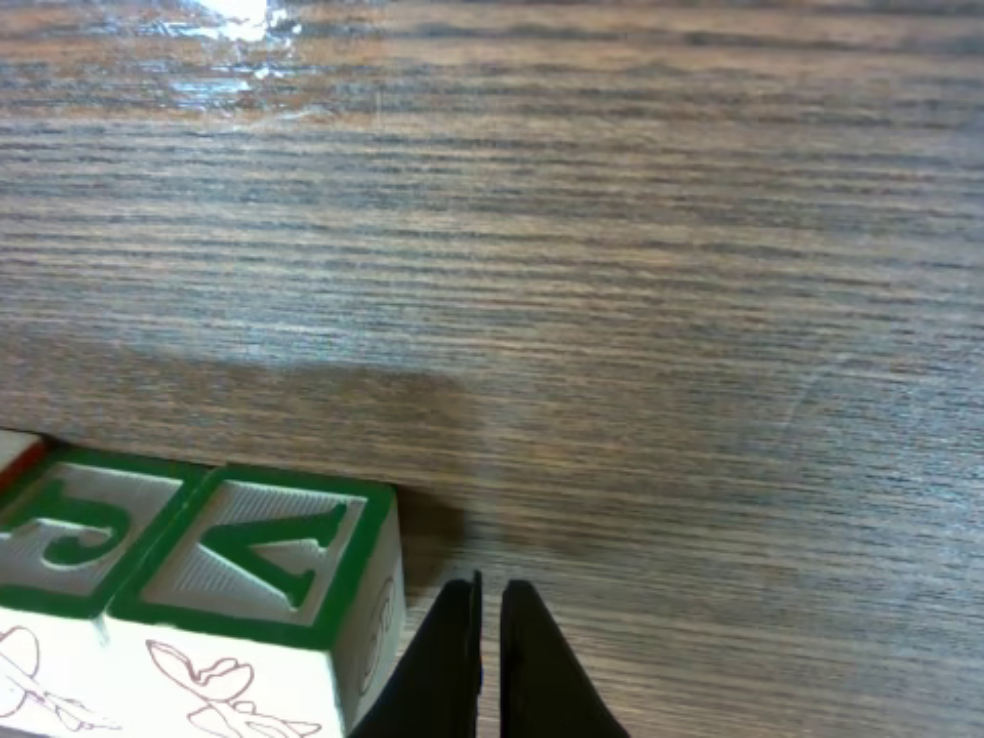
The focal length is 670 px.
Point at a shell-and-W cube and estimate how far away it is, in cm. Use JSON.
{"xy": [257, 611], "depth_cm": 8.2}
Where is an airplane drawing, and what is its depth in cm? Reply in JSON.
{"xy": [7, 657], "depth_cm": 8.7}
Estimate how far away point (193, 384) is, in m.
0.096
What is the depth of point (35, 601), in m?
0.082
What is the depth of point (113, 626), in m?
0.080
